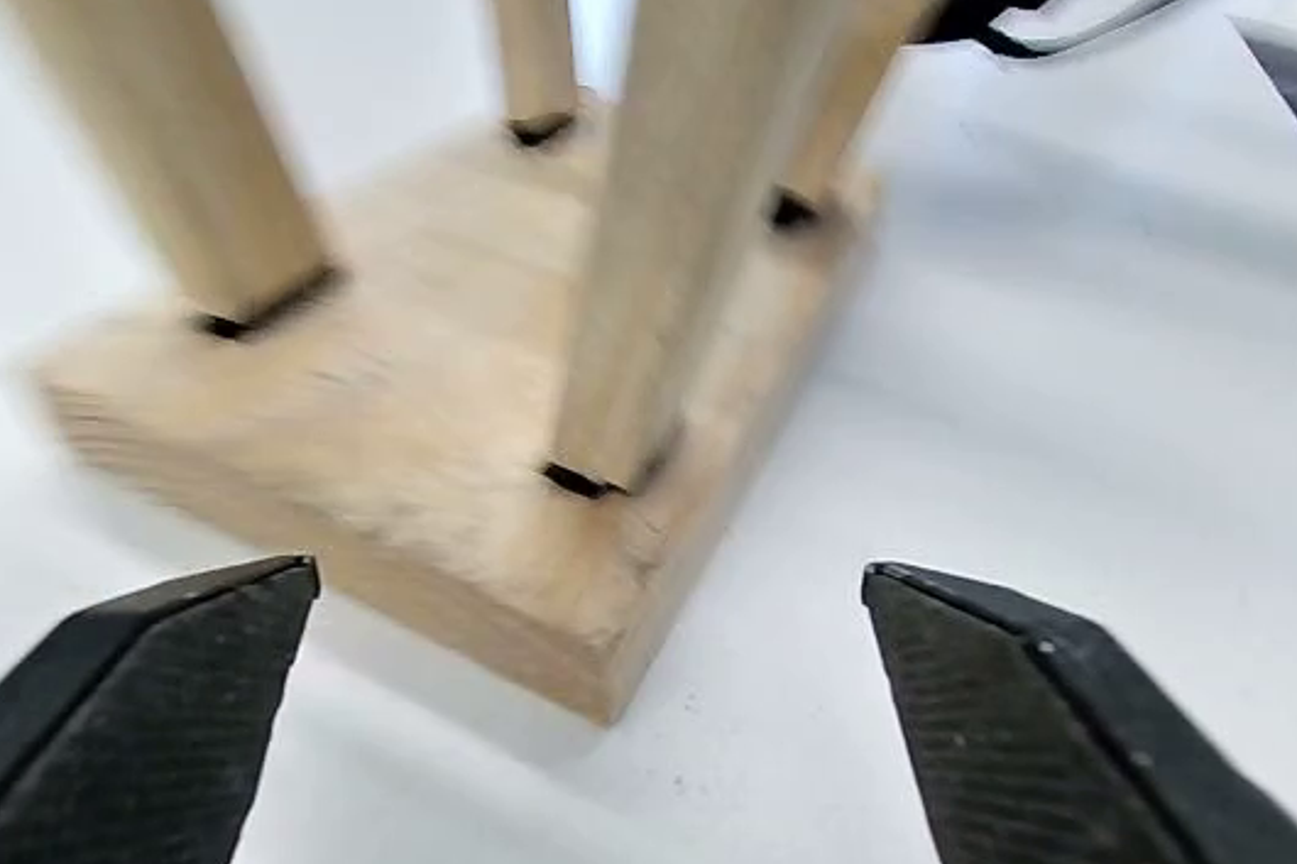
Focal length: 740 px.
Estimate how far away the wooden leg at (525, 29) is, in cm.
25.7
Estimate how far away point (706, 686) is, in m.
0.162
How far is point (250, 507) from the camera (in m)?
0.158
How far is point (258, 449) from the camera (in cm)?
15.4
